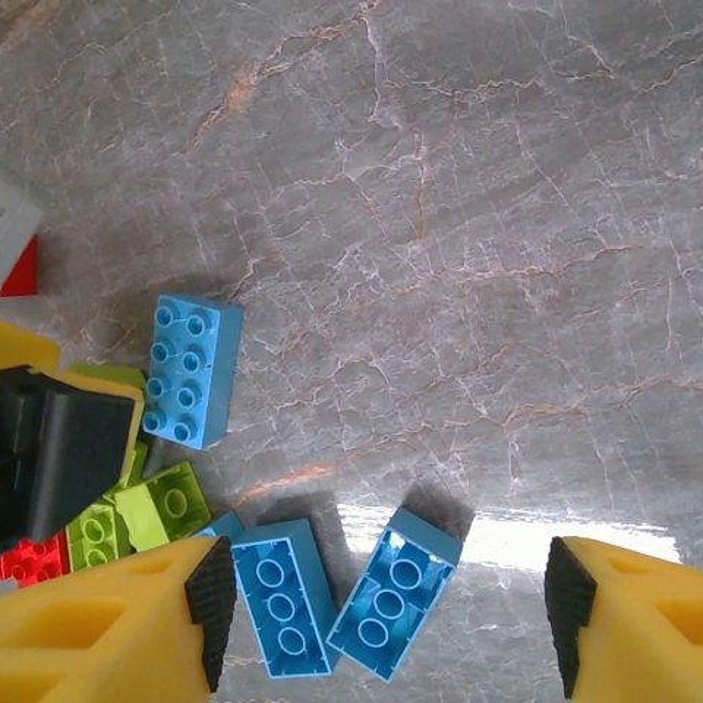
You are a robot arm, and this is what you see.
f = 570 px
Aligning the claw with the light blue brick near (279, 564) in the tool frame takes 4.6 cm left and 11.8 cm down.
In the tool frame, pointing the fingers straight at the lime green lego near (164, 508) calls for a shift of 10.0 cm left and 10.5 cm down.
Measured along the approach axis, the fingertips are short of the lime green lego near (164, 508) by 13.0 cm.
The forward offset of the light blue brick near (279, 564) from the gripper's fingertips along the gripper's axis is 11.0 cm.
